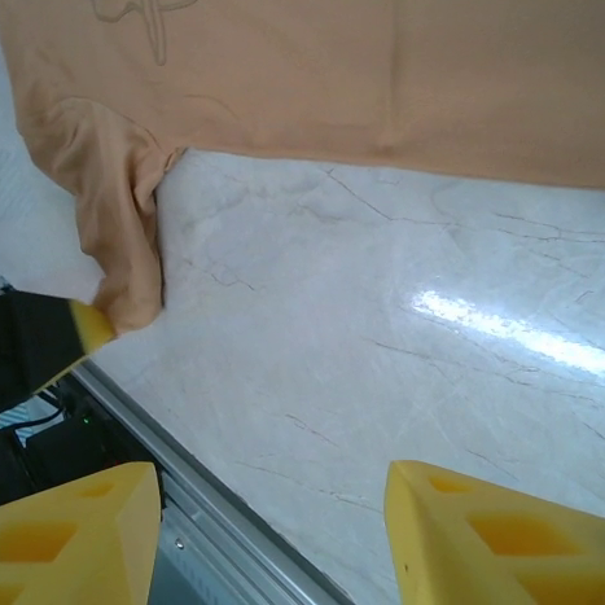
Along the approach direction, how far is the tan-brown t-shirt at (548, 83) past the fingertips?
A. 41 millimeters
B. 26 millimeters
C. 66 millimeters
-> C.
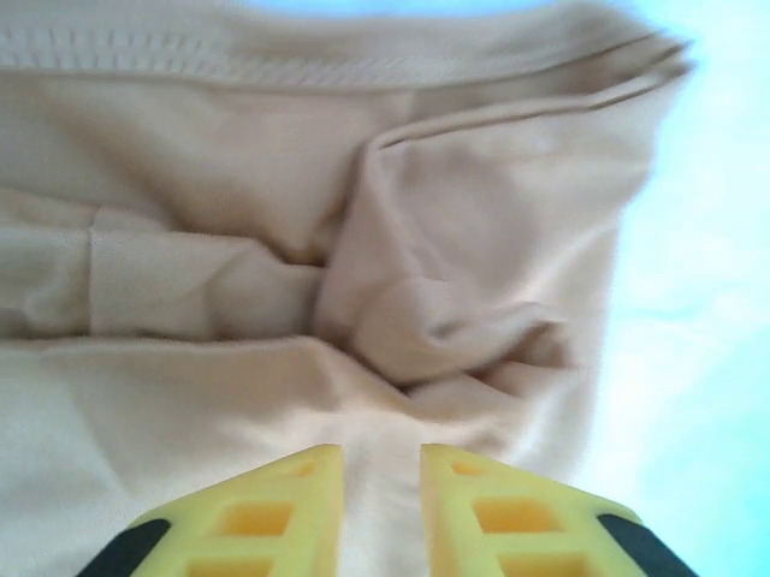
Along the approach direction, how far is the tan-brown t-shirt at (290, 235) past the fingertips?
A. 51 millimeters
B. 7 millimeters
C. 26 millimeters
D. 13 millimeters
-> C.
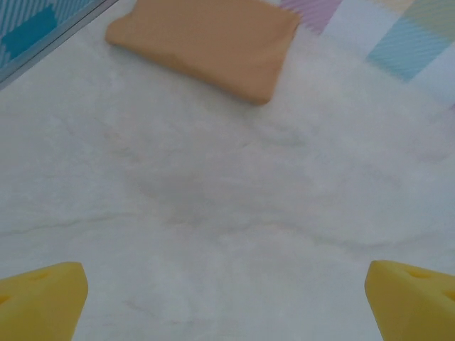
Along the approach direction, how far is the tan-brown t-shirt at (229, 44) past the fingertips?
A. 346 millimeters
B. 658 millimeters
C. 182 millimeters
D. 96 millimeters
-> A.
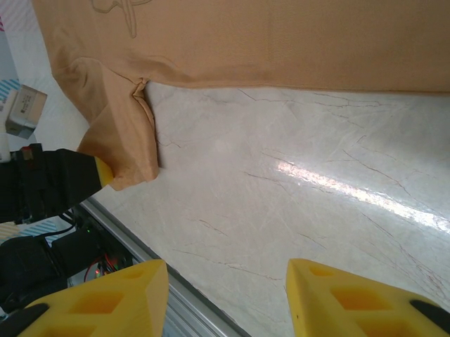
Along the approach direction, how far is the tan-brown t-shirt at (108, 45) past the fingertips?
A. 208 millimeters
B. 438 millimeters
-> A.
